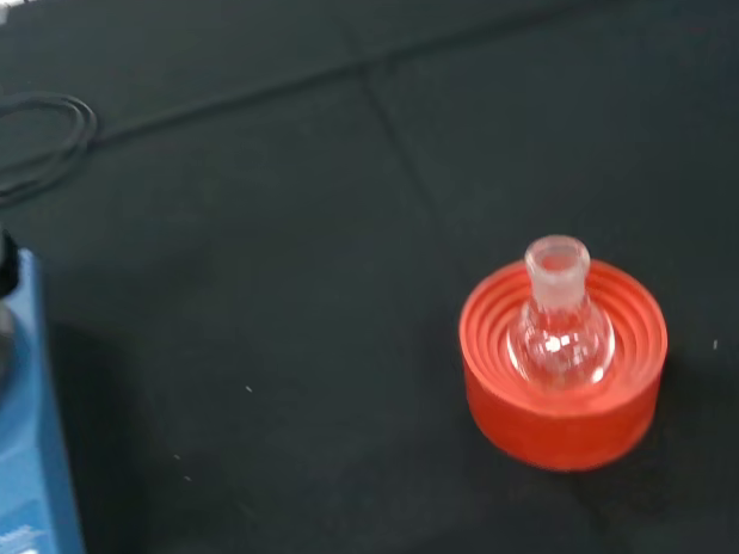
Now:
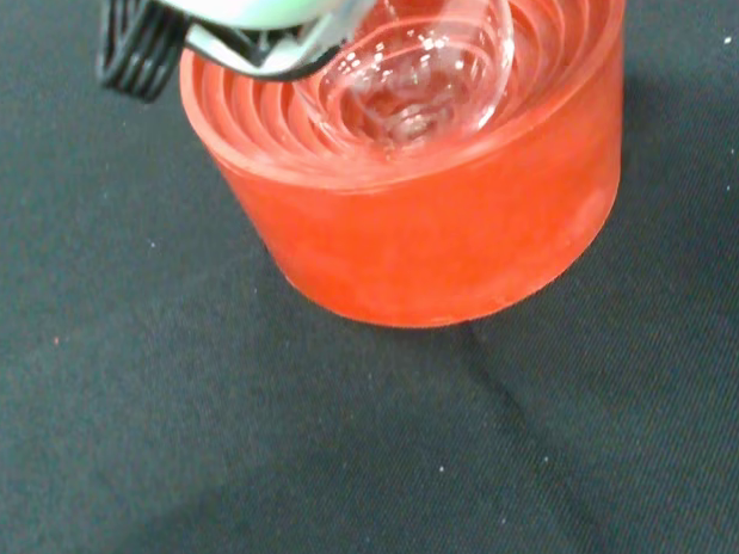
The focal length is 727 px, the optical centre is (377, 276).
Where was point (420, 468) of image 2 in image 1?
[552, 538]
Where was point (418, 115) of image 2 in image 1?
[566, 372]
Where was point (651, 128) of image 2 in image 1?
[672, 384]
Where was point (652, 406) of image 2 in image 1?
[660, 525]
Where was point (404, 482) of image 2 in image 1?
[544, 543]
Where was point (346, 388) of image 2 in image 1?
[515, 494]
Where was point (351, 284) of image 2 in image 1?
[526, 446]
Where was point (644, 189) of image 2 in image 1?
[666, 417]
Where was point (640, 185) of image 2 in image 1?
[664, 414]
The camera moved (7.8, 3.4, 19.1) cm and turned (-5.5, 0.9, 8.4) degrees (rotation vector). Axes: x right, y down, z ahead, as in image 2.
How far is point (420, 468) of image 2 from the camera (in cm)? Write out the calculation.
Match in image 1: (552, 538)
Lens distortion: small
With the camera's turn undone = (552, 538) rotated by (5.5, -0.9, -8.4) degrees = (566, 435)
Disparity in x = 566 - 420 = 146 px
Pixels from centre = 566 - 377 = 189 px
Depth = (focal length * move right - pixels from centre * move ahead) / disparity = (727 * 7.8 - 189 * 19.1) / 146 = (5670.6 - 3609.9) / 146 = 2060.7 / 146 = 14.1 cm
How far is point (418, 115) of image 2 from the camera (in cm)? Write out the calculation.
Match in image 1: (566, 372)
Lens distortion: small
With the camera's turn undone = (566, 372) rotated by (5.5, -0.9, -8.4) degrees = (560, 274)
Disparity in y = 274 - 115 = 159 px
Pixels from centre = 274 - 276 = -2 px
Depth = (focal length * move down - pixels from centre * move ahead) / disparity = (727 * 3.4 - (-2) * 19.1) / 159 = (2471.8 - (-38.2)) / 159 = 2510 / 159 = 15.8 cm
